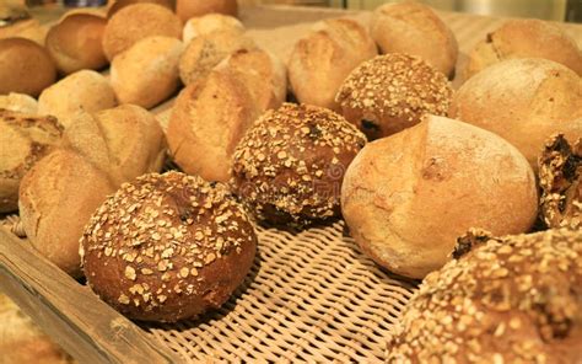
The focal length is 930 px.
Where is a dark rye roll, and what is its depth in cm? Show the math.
Location: (167, 247)
Endpoints: (84, 263), (253, 231)
Apparent span = √((253 − 84)² + (263 − 231)²) = 172 px
True span ≈ 9.2 cm
Distance from the camera = focal length × true span / apparent span = 930 × 9.2 / 172 = 49.7 cm
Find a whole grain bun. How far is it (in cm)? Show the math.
Location: (435, 192)
Endpoints: (344, 217), (531, 170)
Apparent span = √((531 − 344)² + (217 − 170)²) = 193 px
True span ≈ 10.1 cm
Distance from the camera = focal length × true span / apparent span = 930 × 10.1 / 193 = 48.7 cm
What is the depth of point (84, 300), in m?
0.468
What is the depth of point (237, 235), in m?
0.506
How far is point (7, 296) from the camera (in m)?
0.497
